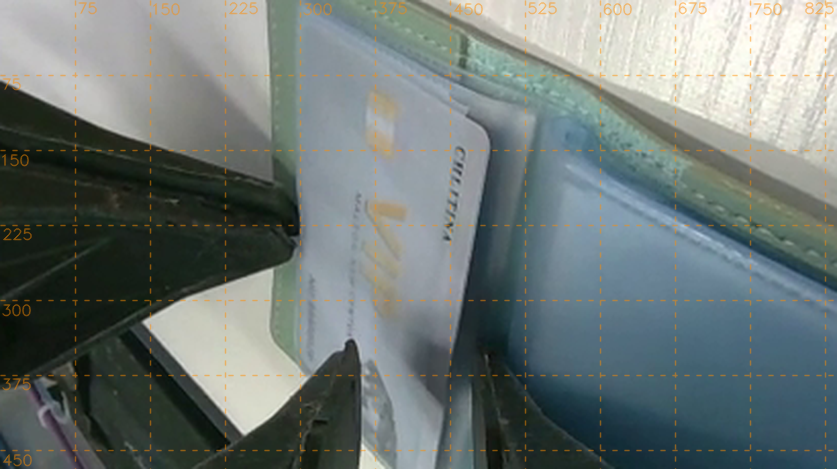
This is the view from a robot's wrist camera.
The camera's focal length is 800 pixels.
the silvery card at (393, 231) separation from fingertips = 26 millimeters
